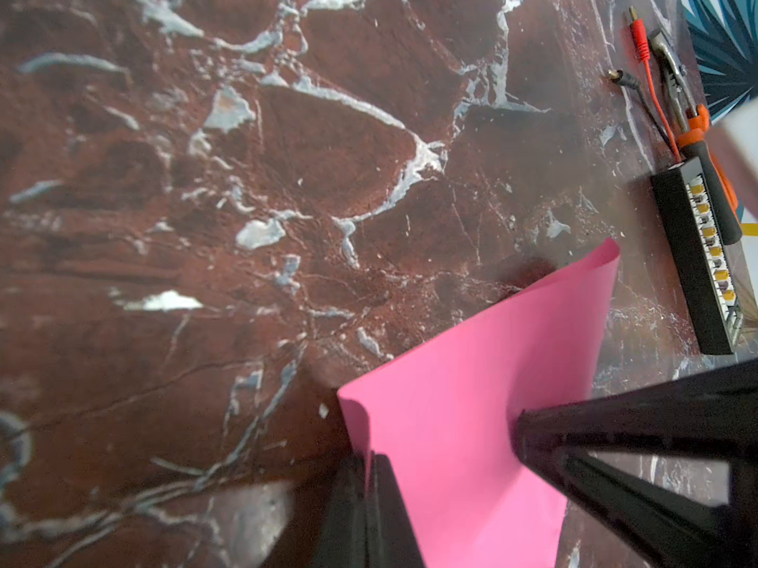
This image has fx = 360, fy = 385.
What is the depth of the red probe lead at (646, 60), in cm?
30.3
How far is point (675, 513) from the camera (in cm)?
11.6
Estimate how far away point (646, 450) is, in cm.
10.5
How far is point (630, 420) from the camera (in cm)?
10.9
